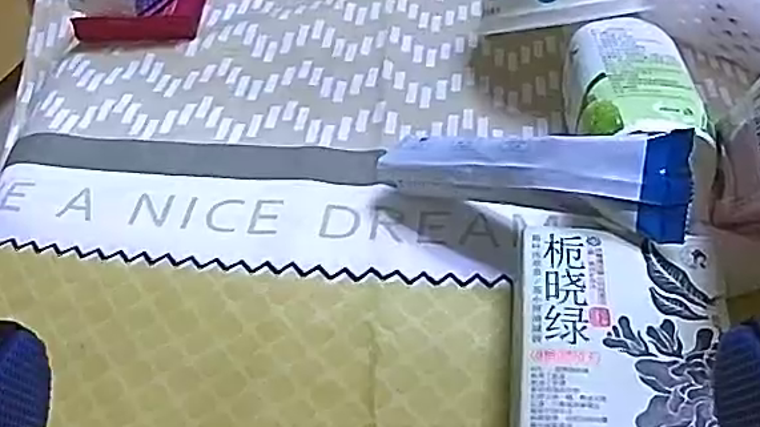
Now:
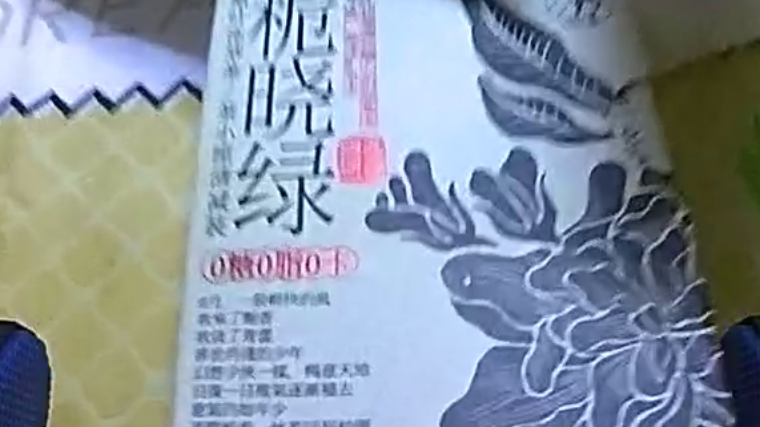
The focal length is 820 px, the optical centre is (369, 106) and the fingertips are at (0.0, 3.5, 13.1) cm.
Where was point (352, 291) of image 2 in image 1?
[597, 368]
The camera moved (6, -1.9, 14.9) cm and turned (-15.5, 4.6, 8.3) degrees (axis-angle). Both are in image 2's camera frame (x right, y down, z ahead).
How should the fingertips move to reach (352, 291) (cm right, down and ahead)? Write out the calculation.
In image 1: (597, 368)
Lens distortion: too large to triangulate
Depth: about 10.6 cm
Right of the camera = (x - centre x) * depth / focal length = (352 - 369) * 10.6 / 820 = -0.2 cm
Down from the camera = (y - centre y) * depth / focal length = (291 - 106) * 10.6 / 820 = 2.4 cm
From the fingertips = (right, down, depth) - fingertips = (-0.2, 2.4, 10.6) - (0.0, 3.5, 13.1) = (-0.2, -1.1, -2.5) cm
Is that point where the fingertips would close? maybe
